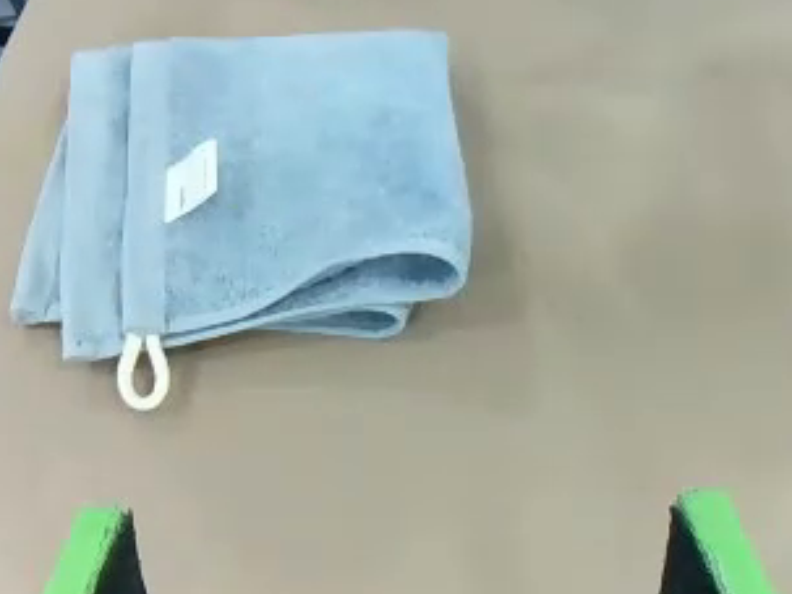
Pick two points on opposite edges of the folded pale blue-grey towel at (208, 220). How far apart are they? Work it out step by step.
Real size ≈ 20.9 cm
Edge pixels: (31, 227), (468, 210)
Size in pixels = √((468 − 31)² + (227 − 210)²) = 437 px
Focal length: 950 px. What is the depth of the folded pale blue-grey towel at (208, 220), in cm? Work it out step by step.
Depth = focal length × real size / size in pixels = 950 × 20.9 / 437 = 45.4 cm
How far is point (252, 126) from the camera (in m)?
0.465
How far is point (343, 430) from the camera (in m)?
0.386
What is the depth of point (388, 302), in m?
0.408
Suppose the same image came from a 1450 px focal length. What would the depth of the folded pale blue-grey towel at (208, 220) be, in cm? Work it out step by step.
Depth = focal length × real size / size in pixels = 1450 × 20.9 / 437 = 69.3 cm
